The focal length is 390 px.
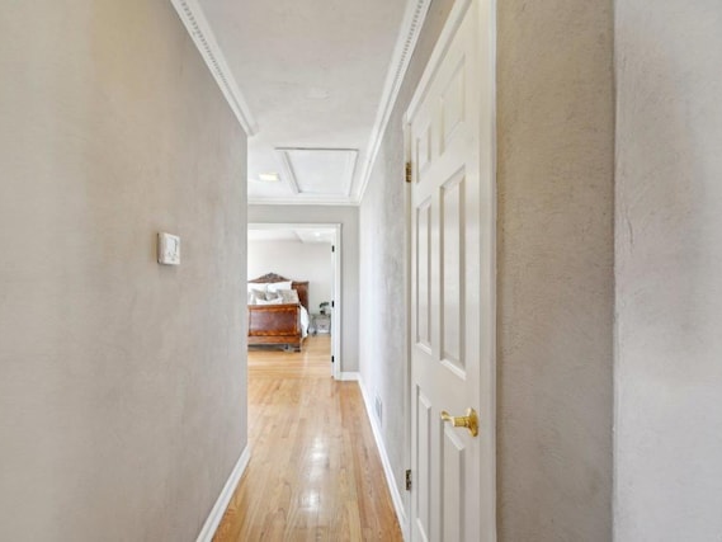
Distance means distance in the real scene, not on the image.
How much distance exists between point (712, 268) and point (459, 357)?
0.76 metres

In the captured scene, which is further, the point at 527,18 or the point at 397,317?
the point at 397,317

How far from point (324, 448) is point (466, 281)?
2.28 meters

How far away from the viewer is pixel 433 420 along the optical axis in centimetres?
140

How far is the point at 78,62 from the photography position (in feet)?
2.92

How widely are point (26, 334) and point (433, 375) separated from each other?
114 cm

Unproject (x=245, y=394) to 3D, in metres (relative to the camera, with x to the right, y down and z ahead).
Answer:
(-0.80, 0.86, 2.70)

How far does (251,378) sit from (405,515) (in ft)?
10.9

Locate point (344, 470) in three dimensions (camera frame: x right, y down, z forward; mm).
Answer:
(-109, 1295, 2539)

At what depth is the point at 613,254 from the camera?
520mm

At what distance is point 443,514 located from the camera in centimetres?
128

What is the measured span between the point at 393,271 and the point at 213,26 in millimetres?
1471

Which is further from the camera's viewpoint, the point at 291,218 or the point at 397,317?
the point at 291,218

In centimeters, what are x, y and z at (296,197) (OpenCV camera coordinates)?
(-80, -91, 480)

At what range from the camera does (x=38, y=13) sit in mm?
764

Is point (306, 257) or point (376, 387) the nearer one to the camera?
point (376, 387)

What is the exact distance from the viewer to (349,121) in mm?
2762

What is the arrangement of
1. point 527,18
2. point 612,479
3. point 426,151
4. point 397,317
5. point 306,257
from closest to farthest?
1. point 612,479
2. point 527,18
3. point 426,151
4. point 397,317
5. point 306,257

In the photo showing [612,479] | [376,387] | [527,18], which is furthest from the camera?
[376,387]

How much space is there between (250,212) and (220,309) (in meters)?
2.99

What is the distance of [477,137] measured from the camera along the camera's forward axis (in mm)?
953

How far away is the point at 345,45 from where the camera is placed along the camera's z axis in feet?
6.15

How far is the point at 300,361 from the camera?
5.82 metres
